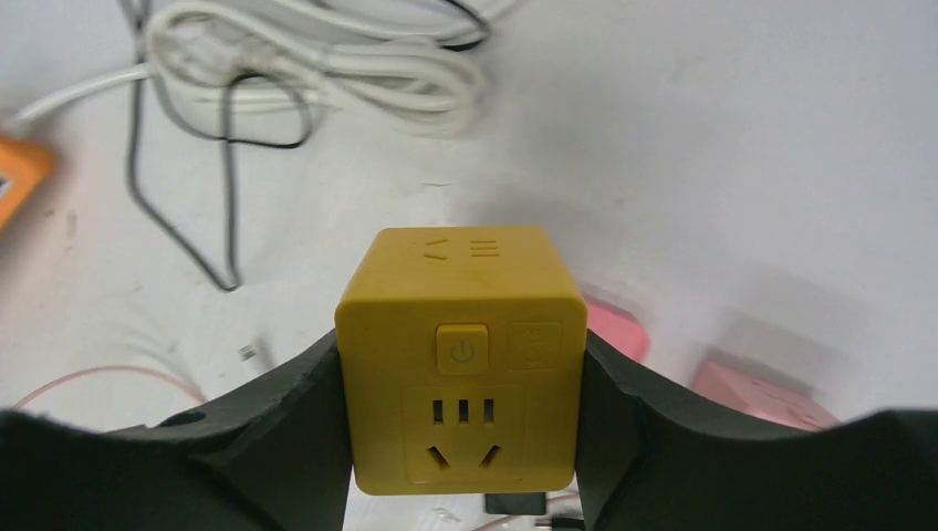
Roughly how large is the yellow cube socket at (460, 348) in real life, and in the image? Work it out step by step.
Actual size ≈ 7.3 cm
Edge pixels: (459, 228), (463, 492)
Size in pixels = √((463 − 459)² + (492 − 228)²) = 264 px
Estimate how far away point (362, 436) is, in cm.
11.4
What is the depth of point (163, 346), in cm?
28.2
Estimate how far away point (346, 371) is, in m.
0.111
